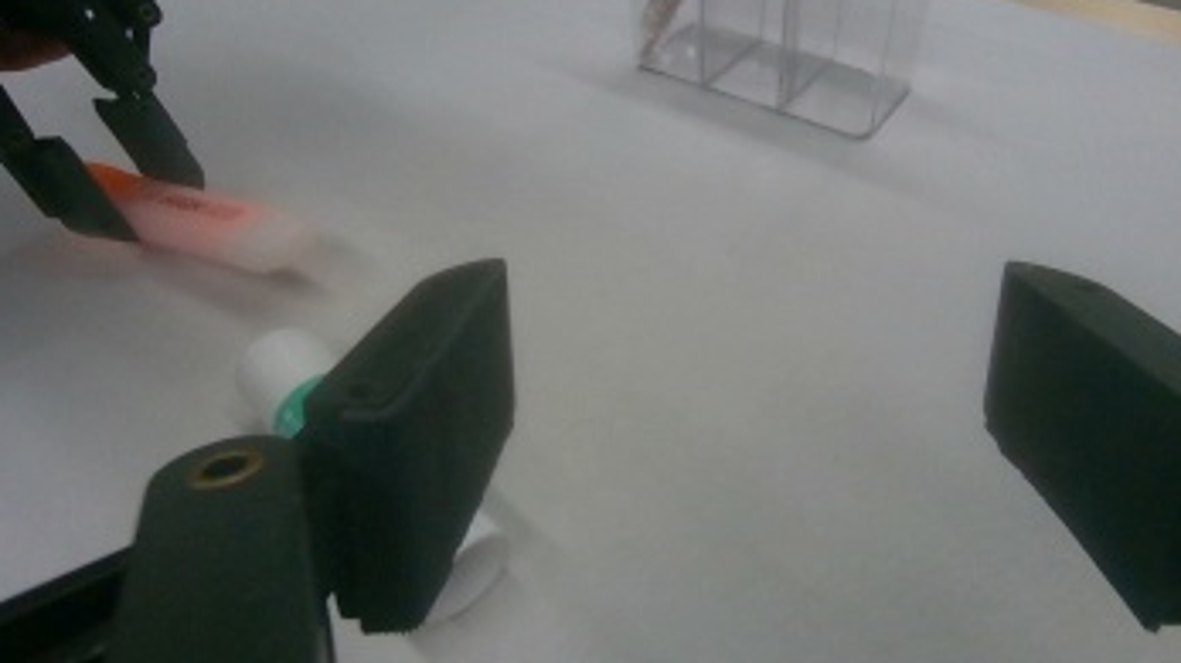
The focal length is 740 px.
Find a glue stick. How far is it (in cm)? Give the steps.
Location: (216, 229)
Edge pixels: (187, 254), (203, 192)
Size in pixels = sqrt((203 - 187)^2 + (254 - 192)^2) = 64 px
Real size ≈ 2.3 cm
Depth = focal length * real size / size in pixels = 740 * 2.3 / 64 = 26.6 cm
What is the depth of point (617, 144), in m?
0.33
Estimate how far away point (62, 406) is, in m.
0.23
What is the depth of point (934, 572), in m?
0.19
